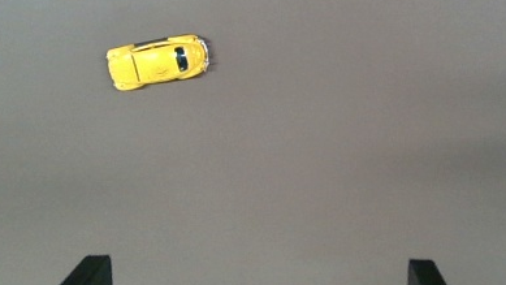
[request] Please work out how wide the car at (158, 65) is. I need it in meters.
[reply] 0.045 m
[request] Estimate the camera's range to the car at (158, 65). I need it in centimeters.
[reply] 51.6 cm
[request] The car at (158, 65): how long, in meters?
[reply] 0.106 m
